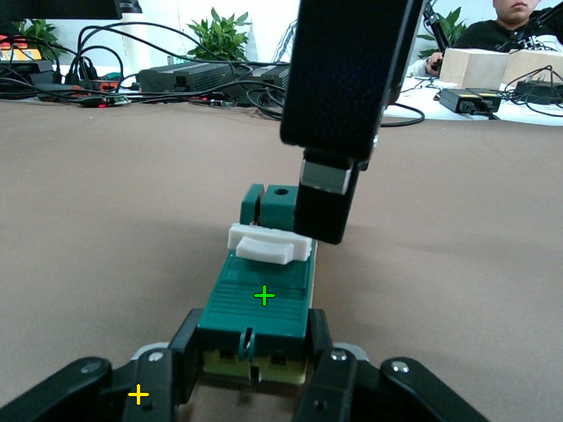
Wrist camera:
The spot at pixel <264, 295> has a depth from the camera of 15 cm.
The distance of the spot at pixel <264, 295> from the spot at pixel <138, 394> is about 7 cm.
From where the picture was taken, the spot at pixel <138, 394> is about 9 cm away.
